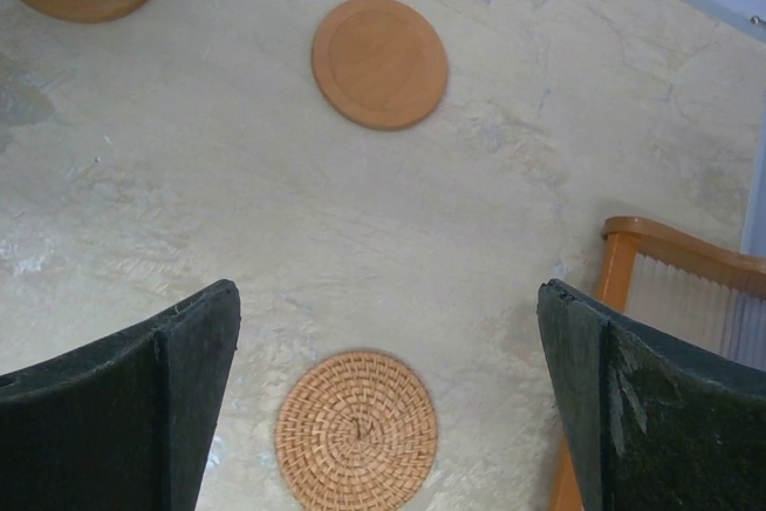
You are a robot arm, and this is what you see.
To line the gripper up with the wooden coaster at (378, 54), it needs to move 0.008 m to the left.
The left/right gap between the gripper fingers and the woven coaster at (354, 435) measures 0.022 m to the left.
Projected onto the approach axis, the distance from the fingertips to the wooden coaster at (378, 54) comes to 0.219 m.
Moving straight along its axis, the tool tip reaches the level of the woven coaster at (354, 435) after 0.015 m.
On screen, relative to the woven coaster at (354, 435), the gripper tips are higher.
